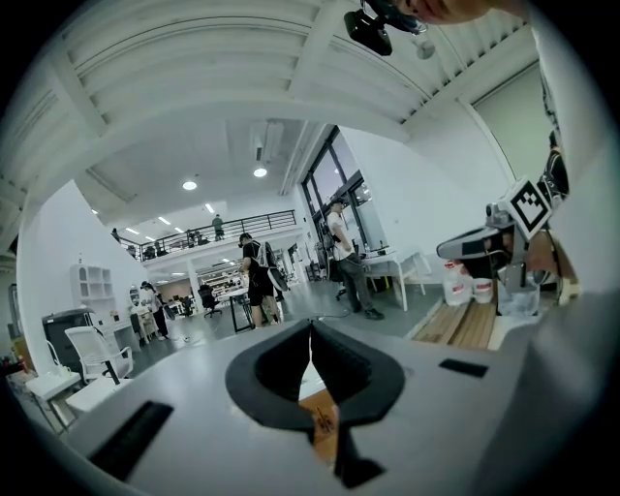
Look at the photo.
the surface at <365, 176> depth (from camera) ... 10.1 ft
the surface at <394, 233> to the surface at <365, 159> straight line ... 5.9 ft
the surface at <308, 247>/the surface at <394, 233> farther from lens ... the surface at <308, 247>
distance camera to the surface at <221, 126> ... 11.5 ft
depth order the surface at <365, 159> vs the surface at <291, 195> - farther ... the surface at <291, 195>
3D dist the surface at <392, 254> to the surface at <221, 126> ... 19.5 ft
the surface at <365, 176> ↔ the surface at <308, 247> distance ... 13.7 ft
depth to the surface at <392, 254> ... 5.7 ft
